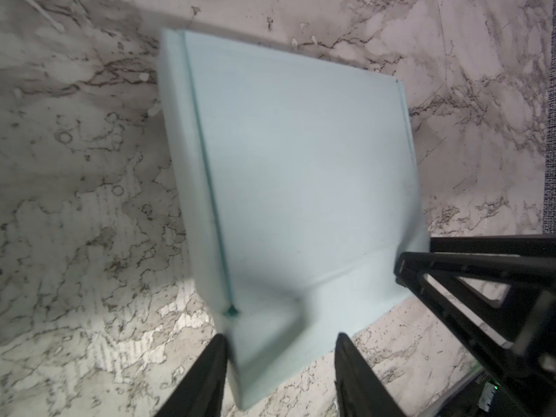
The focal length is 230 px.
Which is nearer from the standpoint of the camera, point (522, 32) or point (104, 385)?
point (104, 385)

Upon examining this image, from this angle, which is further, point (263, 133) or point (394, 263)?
point (394, 263)

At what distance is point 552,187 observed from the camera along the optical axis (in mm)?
428

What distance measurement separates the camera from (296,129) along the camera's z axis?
11.2 centimetres

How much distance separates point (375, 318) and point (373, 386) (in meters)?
0.075

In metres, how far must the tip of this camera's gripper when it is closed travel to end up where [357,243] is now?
0.065

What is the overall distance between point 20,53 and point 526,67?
1.865 feet

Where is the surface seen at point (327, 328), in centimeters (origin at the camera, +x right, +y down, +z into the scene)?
(2.5, 5.5, 11.4)

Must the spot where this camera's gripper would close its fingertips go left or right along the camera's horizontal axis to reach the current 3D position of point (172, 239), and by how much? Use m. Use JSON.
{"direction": "left", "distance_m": 0.061}

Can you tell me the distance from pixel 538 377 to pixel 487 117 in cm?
32.0

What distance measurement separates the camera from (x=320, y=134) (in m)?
0.120

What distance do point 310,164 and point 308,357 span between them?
0.085 meters

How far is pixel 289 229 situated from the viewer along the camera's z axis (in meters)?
0.105

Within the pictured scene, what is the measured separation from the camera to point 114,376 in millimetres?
125

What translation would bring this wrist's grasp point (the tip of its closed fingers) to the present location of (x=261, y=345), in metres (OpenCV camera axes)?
(-0.007, 0.000, 0.003)

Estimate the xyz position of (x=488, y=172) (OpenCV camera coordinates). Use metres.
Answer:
(0.286, -0.046, 0.314)

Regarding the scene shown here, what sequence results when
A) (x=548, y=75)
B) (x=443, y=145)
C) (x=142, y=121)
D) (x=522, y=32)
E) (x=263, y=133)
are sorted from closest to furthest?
(x=263, y=133), (x=142, y=121), (x=443, y=145), (x=522, y=32), (x=548, y=75)

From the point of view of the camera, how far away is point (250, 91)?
10.3cm

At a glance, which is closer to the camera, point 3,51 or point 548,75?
point 3,51

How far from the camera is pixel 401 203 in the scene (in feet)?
0.491

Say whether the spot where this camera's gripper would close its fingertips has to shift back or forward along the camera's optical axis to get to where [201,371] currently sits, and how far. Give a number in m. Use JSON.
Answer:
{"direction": "back", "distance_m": 0.022}

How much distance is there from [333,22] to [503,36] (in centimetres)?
30.2

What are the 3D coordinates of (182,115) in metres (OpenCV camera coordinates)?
(-0.035, -0.032, 0.088)

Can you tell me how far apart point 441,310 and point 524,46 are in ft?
1.486

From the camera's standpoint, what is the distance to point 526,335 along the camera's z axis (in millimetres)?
103

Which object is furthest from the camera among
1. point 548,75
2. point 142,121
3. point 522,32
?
point 548,75

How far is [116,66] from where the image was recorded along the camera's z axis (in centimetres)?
12.2
